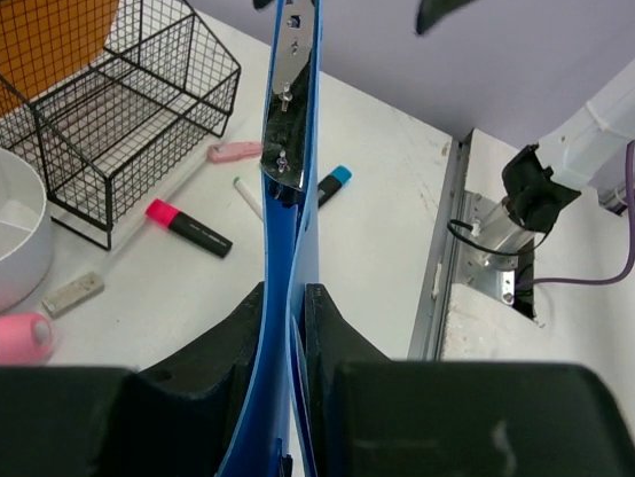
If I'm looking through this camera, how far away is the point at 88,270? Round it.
roughly 45 centimetres
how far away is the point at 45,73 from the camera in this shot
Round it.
roughly 48 centimetres
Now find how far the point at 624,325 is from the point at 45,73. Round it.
roughly 84 centimetres
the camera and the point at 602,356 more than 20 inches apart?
yes
